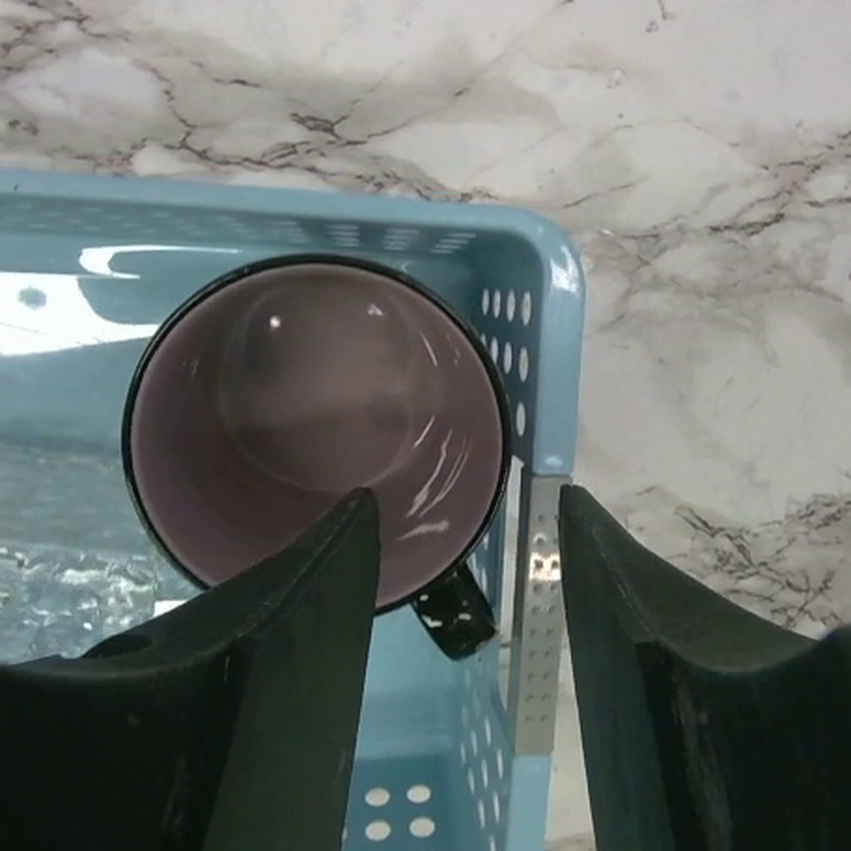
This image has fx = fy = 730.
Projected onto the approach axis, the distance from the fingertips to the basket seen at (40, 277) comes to 101 mm.
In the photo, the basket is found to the left of the gripper.
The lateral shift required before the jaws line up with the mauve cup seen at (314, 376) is 56 mm to the left.
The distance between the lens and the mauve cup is 251 mm.
